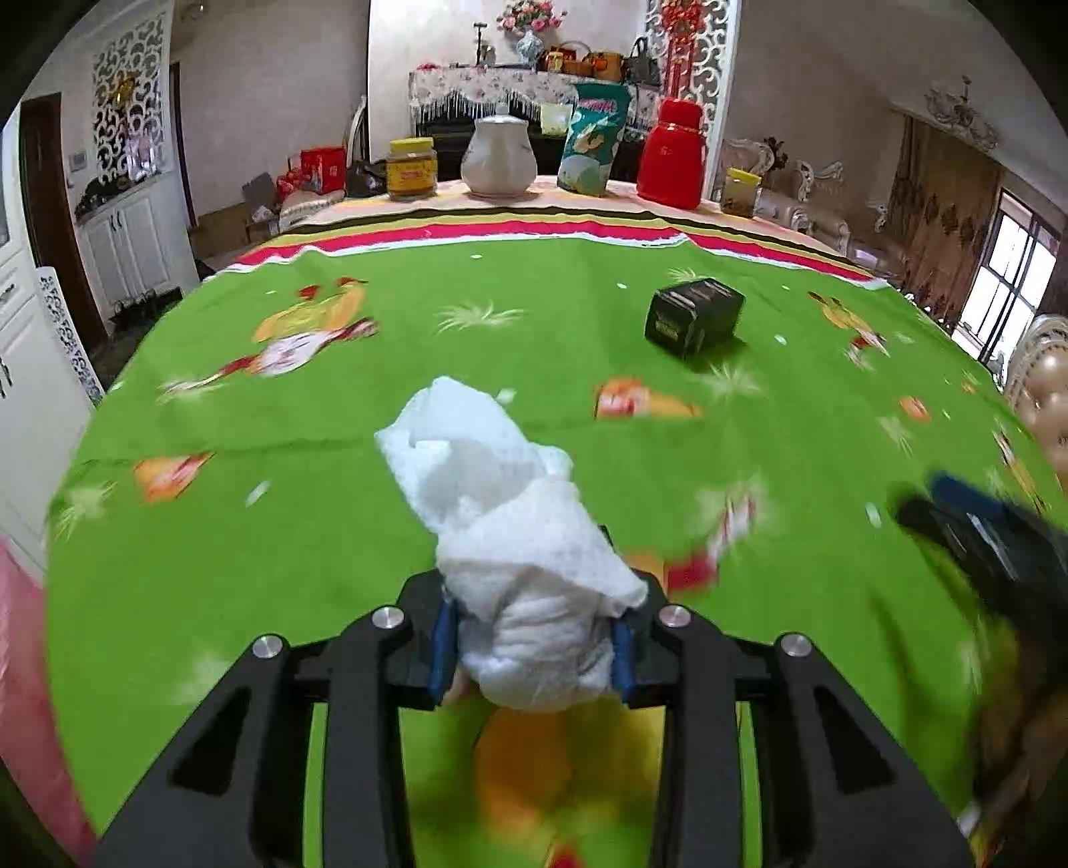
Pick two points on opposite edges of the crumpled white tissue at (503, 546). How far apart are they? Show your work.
Real size ~ 3.4 cm
Endpoints: (443, 583), (580, 500)
Size in the image = sqrt((580 - 443)**2 + (583 - 500)**2) = 160 px
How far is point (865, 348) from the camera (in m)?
0.34
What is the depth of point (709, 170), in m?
1.86
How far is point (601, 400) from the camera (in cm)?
23.3
